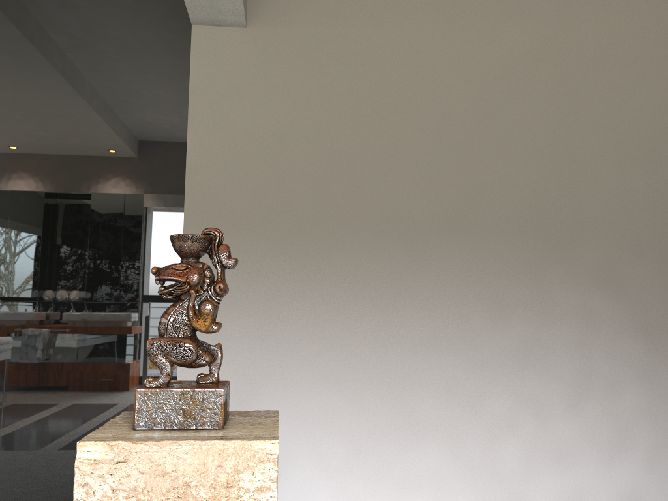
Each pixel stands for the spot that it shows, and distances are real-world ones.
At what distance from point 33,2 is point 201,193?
4.08ft

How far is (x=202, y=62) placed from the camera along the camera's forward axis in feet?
9.36

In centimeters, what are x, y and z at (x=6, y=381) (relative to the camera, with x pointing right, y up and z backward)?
(-147, -62, -261)

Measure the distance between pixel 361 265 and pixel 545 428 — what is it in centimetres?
119

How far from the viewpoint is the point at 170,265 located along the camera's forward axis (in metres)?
1.11

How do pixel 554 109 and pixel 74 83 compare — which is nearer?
pixel 74 83

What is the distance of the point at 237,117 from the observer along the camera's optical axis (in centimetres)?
284

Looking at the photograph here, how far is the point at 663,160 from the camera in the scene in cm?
301

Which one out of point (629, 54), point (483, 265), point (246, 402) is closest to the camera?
point (246, 402)

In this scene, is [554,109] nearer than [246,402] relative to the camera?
No

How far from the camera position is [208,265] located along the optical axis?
1134mm

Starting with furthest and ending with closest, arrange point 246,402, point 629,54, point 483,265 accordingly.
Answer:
1. point 629,54
2. point 483,265
3. point 246,402

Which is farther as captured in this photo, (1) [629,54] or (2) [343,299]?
(1) [629,54]

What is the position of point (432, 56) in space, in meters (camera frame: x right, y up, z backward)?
(0.51, 0.96, -2.96)

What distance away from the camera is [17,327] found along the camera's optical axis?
8.65ft

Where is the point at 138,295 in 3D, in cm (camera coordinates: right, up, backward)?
(-91, -24, -270)

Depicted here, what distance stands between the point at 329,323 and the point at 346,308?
108 millimetres

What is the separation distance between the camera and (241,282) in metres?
2.75

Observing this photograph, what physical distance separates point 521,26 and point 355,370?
6.46ft

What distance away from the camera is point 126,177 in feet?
9.04

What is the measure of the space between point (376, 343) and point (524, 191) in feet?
3.52

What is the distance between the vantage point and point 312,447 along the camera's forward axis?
106 inches

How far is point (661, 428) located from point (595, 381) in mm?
401
